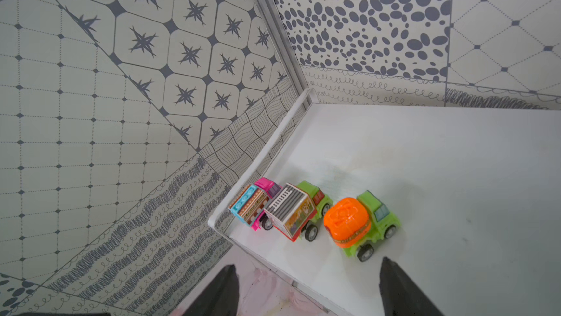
Q: Is the orange drum near x=360, y=226 right of the gripper or left of it?
A: Right.
Q: Measure how far the green box truck near x=295, y=212 is from the gripper's fingertips. [cm]
A: 6.8 centimetres.
Q: How far into the scene is the orange drum near x=360, y=226, counting from the camera? [cm]
A: 14.2 centimetres.
